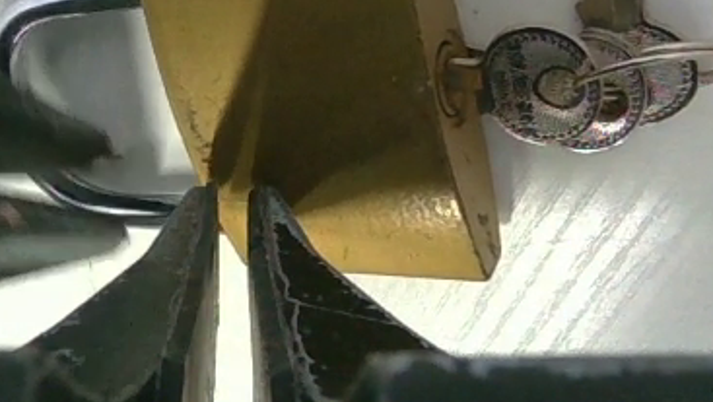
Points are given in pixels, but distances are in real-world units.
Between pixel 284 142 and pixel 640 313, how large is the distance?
0.069 meters

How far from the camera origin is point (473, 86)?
0.138 meters

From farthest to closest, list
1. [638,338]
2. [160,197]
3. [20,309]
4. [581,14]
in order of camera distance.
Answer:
1. [20,309]
2. [160,197]
3. [638,338]
4. [581,14]

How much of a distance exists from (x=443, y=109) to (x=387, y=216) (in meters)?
0.022

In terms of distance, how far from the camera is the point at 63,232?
15.9 centimetres

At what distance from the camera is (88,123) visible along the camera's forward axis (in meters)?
0.168

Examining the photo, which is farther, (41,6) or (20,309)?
(20,309)

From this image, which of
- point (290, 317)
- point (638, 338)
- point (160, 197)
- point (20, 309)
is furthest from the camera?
point (20, 309)

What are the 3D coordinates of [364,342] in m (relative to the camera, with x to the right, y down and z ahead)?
(0.000, 0.013, 0.083)

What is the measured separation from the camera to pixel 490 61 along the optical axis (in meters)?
0.135

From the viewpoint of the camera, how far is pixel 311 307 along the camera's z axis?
0.091 m

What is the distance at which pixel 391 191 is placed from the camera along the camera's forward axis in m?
0.139

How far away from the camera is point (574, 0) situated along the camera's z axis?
13.3 centimetres

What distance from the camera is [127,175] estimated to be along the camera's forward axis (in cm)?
18.5

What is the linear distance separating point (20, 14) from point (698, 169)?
134mm

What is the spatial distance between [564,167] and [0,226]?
97 mm

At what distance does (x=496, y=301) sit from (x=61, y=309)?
11.6 cm

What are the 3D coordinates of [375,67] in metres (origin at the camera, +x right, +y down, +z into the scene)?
(0.003, -0.020, 0.128)

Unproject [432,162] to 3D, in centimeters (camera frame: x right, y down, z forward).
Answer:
(1.1, -0.6, 13.4)

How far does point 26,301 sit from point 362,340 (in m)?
0.166

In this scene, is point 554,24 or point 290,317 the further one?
point 554,24

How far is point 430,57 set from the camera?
12.6 cm

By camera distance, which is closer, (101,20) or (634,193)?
(634,193)
